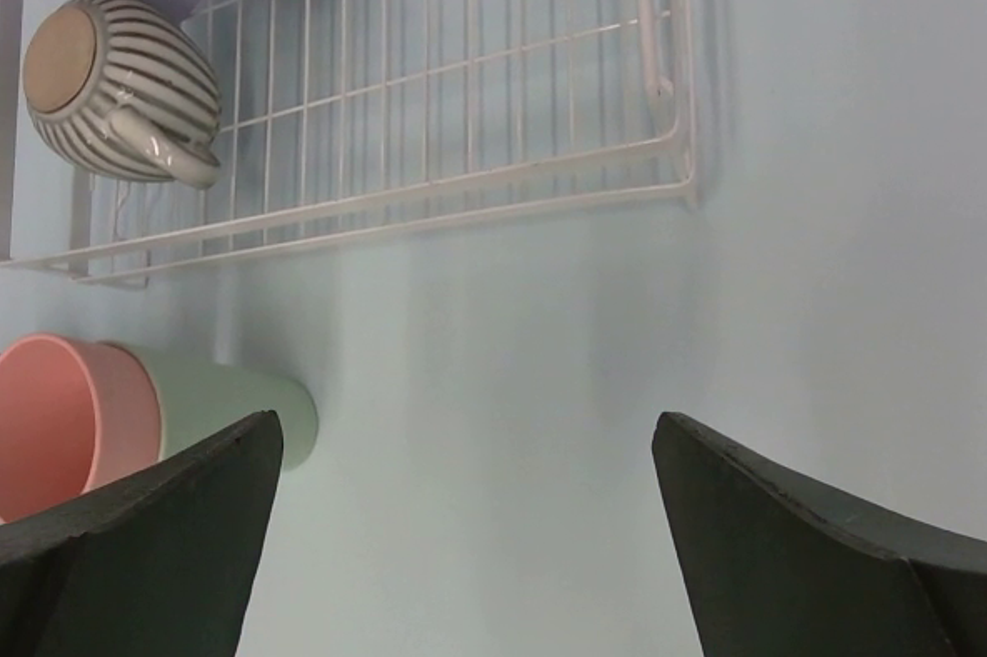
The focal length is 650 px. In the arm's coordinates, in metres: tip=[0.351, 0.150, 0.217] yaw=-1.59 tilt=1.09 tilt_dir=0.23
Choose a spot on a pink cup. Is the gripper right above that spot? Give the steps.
Pink cup: pixel (55, 426)
Where the gripper would land: (639, 438)
Offset right in the image ≈ -0.254 m
Offset up in the image ≈ 0.006 m
Image right, in the arm's axes = (cos(yaw), sin(yaw)) = (cos(-1.59), sin(-1.59)) = (-0.019, -1.000)
Image up, in the arm's axes = (-sin(yaw), cos(yaw)) = (1.000, -0.019)
Move = offset right × image right + offset up × image up = -0.254 × (-0.019, -1.000) + 0.006 × (1.000, -0.019) = (0.011, 0.254) m
Goal = tip + move = (0.351, 0.150) + (0.011, 0.254) = (0.362, 0.404) m
Length of the move = √(0.011² + 0.254²) = 0.254 m
Lined up (within 0.02 m)? 0.254 ≥ 0.02, so no
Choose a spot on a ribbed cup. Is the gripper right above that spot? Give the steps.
Ribbed cup: pixel (115, 65)
Where the gripper would land: (639, 438)
Offset right in the image ≈ -0.237 m
Offset up in the image ≈ 0.193 m
Image right, in the arm's axes = (cos(yaw), sin(yaw)) = (cos(-1.59), sin(-1.59)) = (-0.019, -1.000)
Image up, in the arm's axes = (-sin(yaw), cos(yaw)) = (1.000, -0.019)
Move = offset right × image right + offset up × image up = -0.237 × (-0.019, -1.000) + 0.193 × (1.000, -0.019) = (0.198, 0.233) m
Goal = tip + move = (0.351, 0.150) + (0.198, 0.233) = (0.549, 0.383) m
Length of the move = √(0.198² + 0.233²) = 0.306 m
Lined up (within 0.02 m)? 0.306 ≥ 0.02, so no
